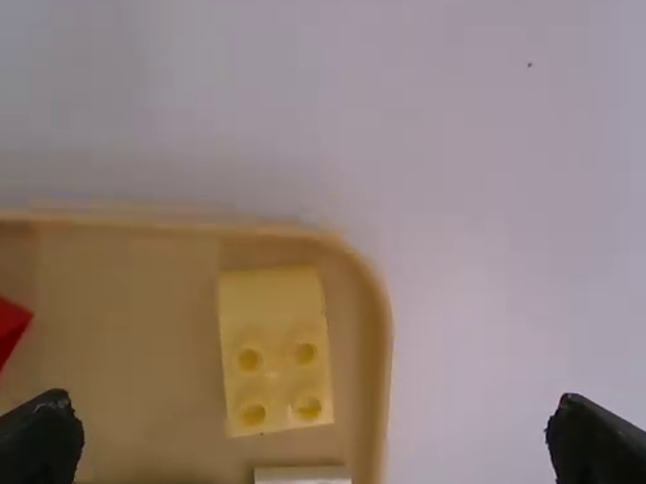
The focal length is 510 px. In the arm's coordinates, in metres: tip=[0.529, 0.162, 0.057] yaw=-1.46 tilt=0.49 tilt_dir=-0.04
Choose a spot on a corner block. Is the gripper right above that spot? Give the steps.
Corner block: pixel (276, 356)
Spot straight below the gripper: (296, 357)
Error right in the picture ~ -0.006 m
Error up in the picture ~ 0.000 m
Picture right, in the arm's axes = (cos(yaw), sin(yaw)) = (cos(-1.46), sin(-1.46)) = (0.111, -0.994)
Picture up, in the arm's axes = (-sin(yaw), cos(yaw)) = (0.994, 0.111)
Move = error right * picture right + error up * picture up = -0.006 * (0.111, -0.994) + 0.000 * (0.994, 0.111) = (-0.001, 0.006) m
Goal = tip + move = (0.529, 0.162) + (-0.001, 0.006) = (0.528, 0.168) m
Distance to move = sqrt((-0.001)**2 + 0.006**2) = 0.006 m
Lined up (within 0.02 m)? 0.006 < 0.02, so yes
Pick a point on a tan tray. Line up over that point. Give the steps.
Tan tray: pixel (373, 337)
Spot straight below the gripper: (296, 357)
Error right in the picture ~ 0.027 m
Error up in the picture ~ 0.002 m
Picture right, in the arm's axes = (cos(yaw), sin(yaw)) = (cos(-1.46), sin(-1.46)) = (0.111, -0.994)
Picture up, in the arm's axes = (-sin(yaw), cos(yaw)) = (0.994, 0.111)
Move = error right * picture right + error up * picture up = 0.027 * (0.111, -0.994) + 0.002 * (0.994, 0.111) = (0.005, -0.027) m
Goal = tip + move = (0.529, 0.162) + (0.005, -0.027) = (0.534, 0.135) m
Distance to move = sqrt(0.005**2 + (-0.027)**2) = 0.027 m
Already lined up (within 0.02 m)? 0.027 >= 0.02, so no
